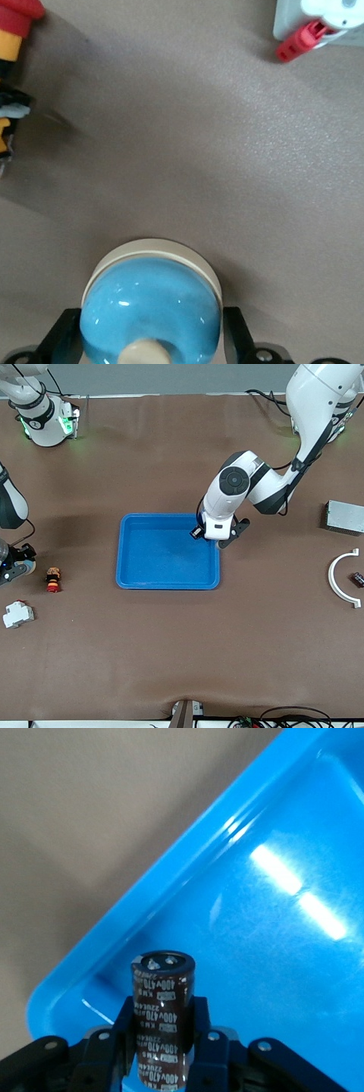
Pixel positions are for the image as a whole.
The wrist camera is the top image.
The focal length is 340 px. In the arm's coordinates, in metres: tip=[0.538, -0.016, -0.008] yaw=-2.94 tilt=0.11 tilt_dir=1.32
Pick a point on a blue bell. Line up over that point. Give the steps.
Blue bell: pixel (150, 324)
Spot straight below the gripper: (151, 321)
Offset right in the picture ≈ 0.005 m
Offset up in the picture ≈ 0.023 m
Picture right, in the arm's axes = (cos(yaw), sin(yaw)) = (cos(-2.94), sin(-2.94)) = (-0.980, -0.200)
Picture up, in the arm's axes = (-sin(yaw), cos(yaw)) = (0.200, -0.980)
Move = offset right · picture right + offset up · picture up = 0.005 · (-0.980, -0.200) + 0.023 · (0.200, -0.980) = (0.000, -0.024) m
Goal = tip + move = (0.538, -0.016) + (0.000, -0.024) = (0.538, -0.040) m
Length of the move = √(0.000² + (-0.024)²) = 0.024 m
Lined up to begin with (within 0.02 m)? 0.024 ≥ 0.02, so no
